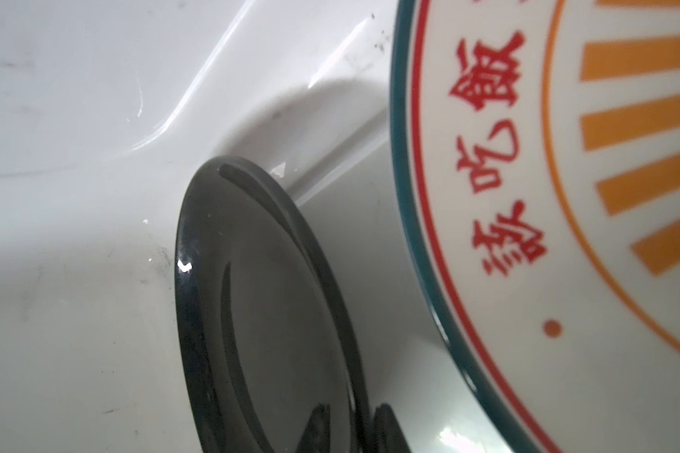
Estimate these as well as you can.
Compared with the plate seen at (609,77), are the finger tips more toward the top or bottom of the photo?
bottom
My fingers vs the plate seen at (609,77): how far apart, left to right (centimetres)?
4.9 to the right
